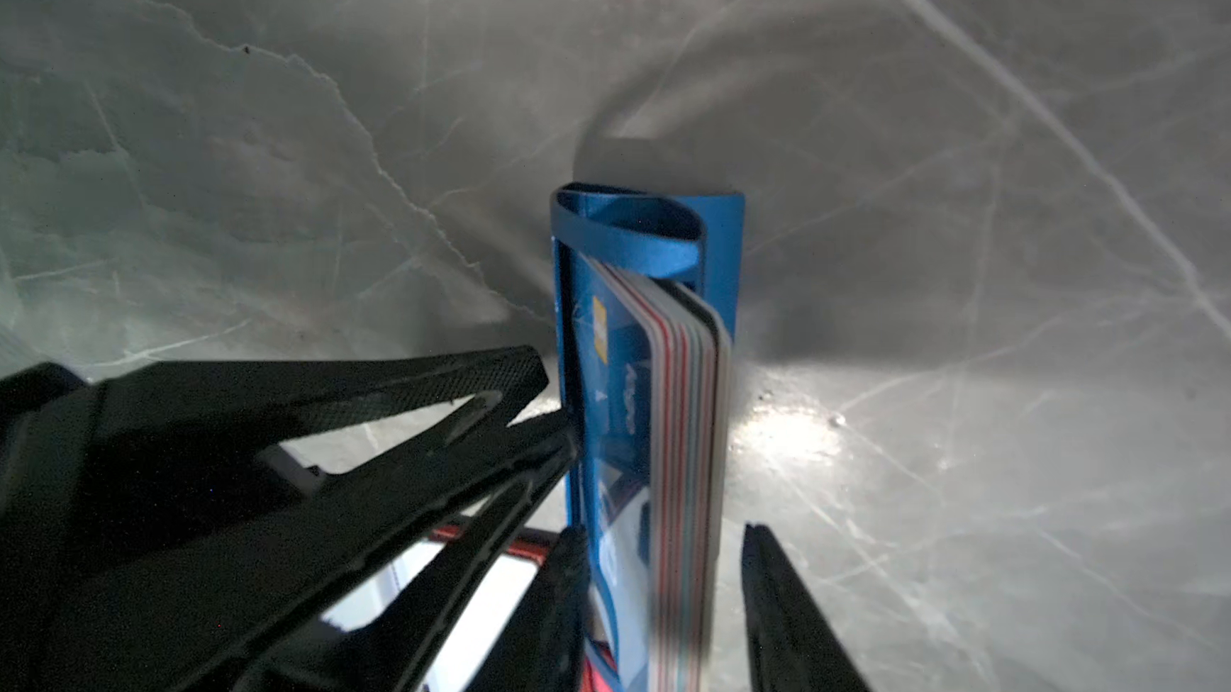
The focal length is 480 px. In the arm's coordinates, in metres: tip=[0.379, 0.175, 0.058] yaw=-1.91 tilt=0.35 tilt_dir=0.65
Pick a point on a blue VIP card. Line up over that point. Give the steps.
Blue VIP card: pixel (603, 497)
Spot straight below the gripper: (700, 425)
Offset right in the picture ~ -0.016 m
Offset up in the picture ~ -0.002 m
Picture right, in the arm's axes = (cos(yaw), sin(yaw)) = (cos(-1.91), sin(-1.91)) = (-0.333, -0.943)
Picture up, in the arm's axes = (-sin(yaw), cos(yaw)) = (0.943, -0.333)
Move = offset right * picture right + offset up * picture up = -0.016 * (-0.333, -0.943) + (-0.002) * (0.943, -0.333) = (0.003, 0.016) m
New position = tip + move = (0.379, 0.175) + (0.003, 0.016) = (0.382, 0.191) m
Distance to move = sqrt(0.003**2 + 0.016**2) = 0.016 m
Lined up to begin with (within 0.02 m)? 0.016 < 0.02, so yes
